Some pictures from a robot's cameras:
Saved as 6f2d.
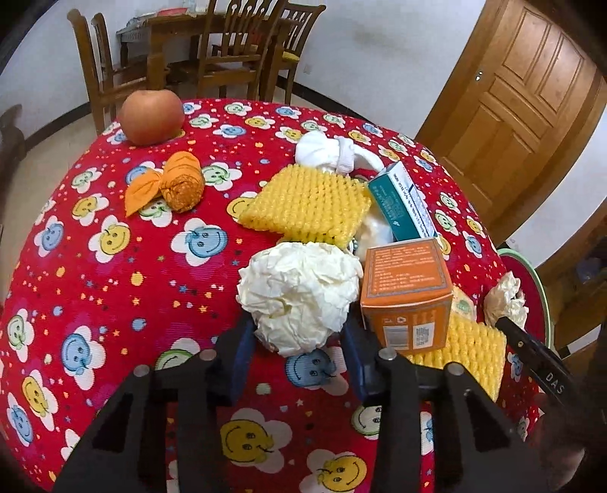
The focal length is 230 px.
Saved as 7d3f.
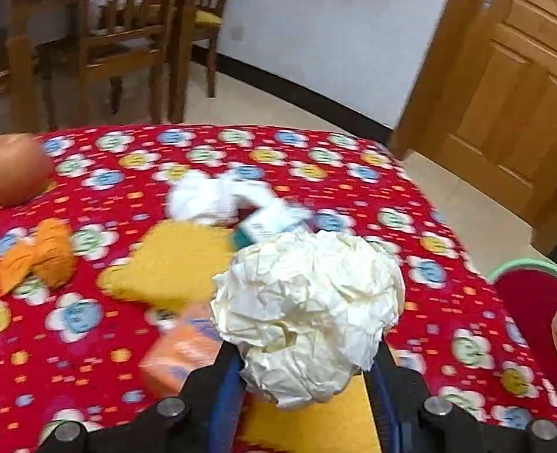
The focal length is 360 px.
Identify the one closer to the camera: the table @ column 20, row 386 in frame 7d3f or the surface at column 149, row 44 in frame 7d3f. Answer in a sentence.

It looks like the table @ column 20, row 386 in frame 7d3f is nearer.

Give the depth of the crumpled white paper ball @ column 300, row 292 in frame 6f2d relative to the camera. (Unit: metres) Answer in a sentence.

I'd say 0.098 metres.

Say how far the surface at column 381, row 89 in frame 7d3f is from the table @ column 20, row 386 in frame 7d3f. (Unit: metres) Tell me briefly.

Roughly 1.783 metres in a straight line.

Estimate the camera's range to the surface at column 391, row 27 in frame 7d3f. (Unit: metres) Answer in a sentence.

It's about 1.448 metres away.

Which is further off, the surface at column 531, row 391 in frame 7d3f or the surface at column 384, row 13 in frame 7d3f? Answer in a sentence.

That would be the surface at column 384, row 13 in frame 7d3f.

